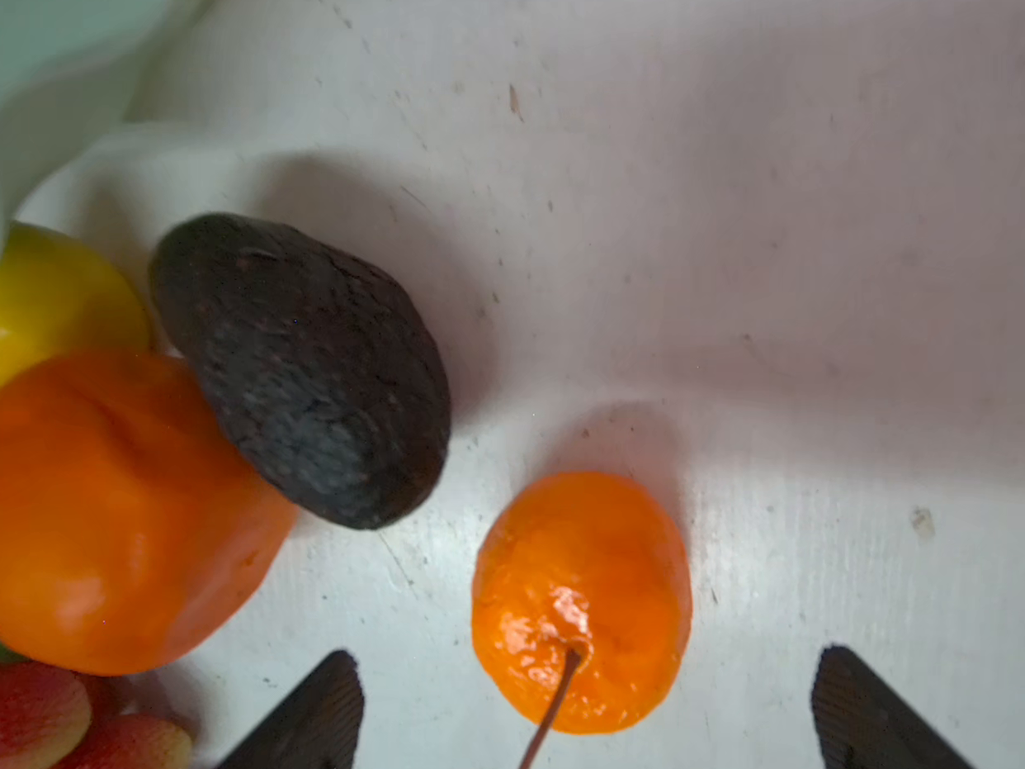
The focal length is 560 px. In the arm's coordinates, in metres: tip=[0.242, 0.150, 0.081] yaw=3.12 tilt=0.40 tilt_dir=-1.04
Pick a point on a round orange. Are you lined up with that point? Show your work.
Round orange: pixel (580, 599)
Where the gripper would land: (612, 566)
Error right in the picture ~ -0.007 m
Error up in the picture ~ -0.007 m
Picture right, in the arm's axes = (cos(yaw), sin(yaw)) = (cos(3.12), sin(3.12)) = (-1.000, 0.022)
Picture up, in the arm's axes = (-sin(yaw), cos(yaw)) = (-0.022, -1.000)
Move = error right * picture right + error up * picture up = -0.007 * (-1.000, 0.022) + (-0.007) * (-0.022, -1.000) = (0.007, 0.007) m
Goal = tip + move = (0.242, 0.150) + (0.007, 0.007) = (0.249, 0.157) m
Distance to move = sqrt(0.007**2 + 0.007**2) = 0.010 m
Lined up (within 0.02 m)? 0.010 < 0.02, so yes
